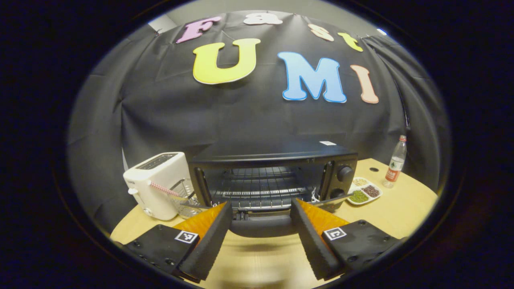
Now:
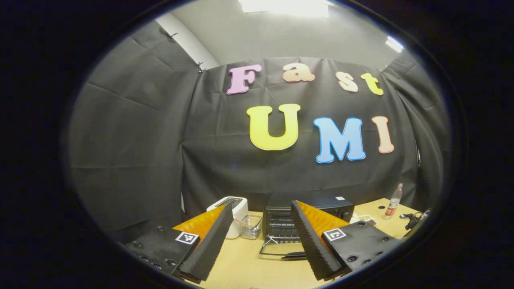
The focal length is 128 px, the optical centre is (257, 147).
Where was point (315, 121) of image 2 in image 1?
[280, 54]
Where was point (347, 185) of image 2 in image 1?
[328, 133]
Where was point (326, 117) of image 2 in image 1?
[294, 52]
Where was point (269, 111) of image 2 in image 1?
[221, 46]
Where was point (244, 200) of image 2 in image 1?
[179, 154]
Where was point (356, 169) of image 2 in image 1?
[336, 114]
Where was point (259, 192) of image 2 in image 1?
[205, 143]
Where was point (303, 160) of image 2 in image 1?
[265, 97]
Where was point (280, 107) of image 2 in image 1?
[235, 42]
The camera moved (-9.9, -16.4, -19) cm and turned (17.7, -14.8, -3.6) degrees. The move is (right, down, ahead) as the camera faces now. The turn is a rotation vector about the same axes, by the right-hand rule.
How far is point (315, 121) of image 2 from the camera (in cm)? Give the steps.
Same point in image 1: (280, 54)
Lens distortion: too large to triangulate
Depth ≈ 75.6 cm
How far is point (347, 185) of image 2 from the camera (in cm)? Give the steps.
Same point in image 1: (328, 133)
Lens distortion: too large to triangulate
Depth ≈ 62.7 cm
